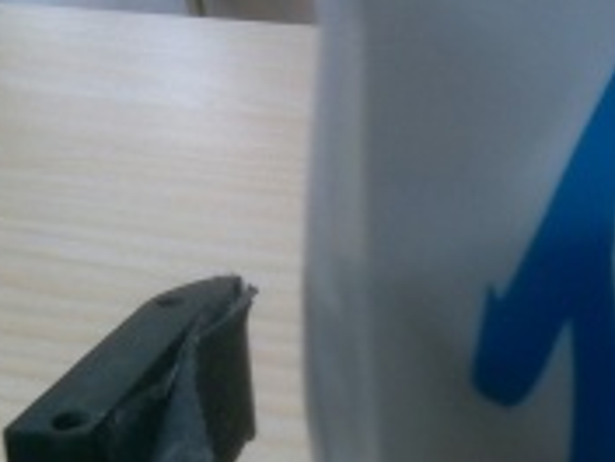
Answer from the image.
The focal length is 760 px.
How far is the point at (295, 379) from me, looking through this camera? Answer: approximately 206 millimeters
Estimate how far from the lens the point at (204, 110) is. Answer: approximately 355 millimeters
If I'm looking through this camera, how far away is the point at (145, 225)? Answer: approximately 279 millimeters
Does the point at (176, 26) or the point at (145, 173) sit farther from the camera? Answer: the point at (176, 26)
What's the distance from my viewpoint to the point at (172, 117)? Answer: approximately 351 millimeters
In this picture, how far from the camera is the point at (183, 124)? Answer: approximately 345 millimeters
